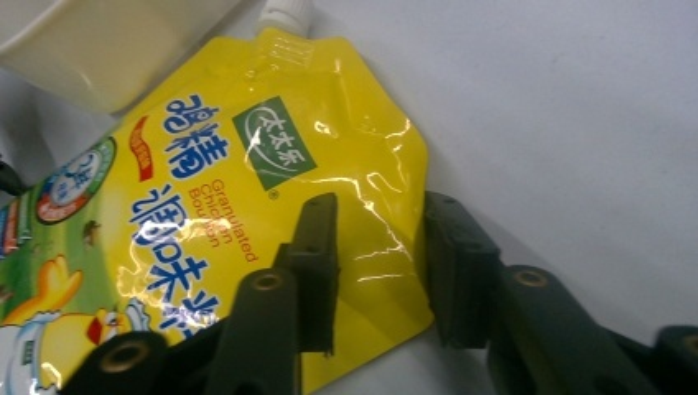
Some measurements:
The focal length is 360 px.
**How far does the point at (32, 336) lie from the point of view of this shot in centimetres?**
11.6

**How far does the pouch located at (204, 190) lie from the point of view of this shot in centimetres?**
12.3

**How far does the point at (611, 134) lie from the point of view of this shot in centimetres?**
10.4

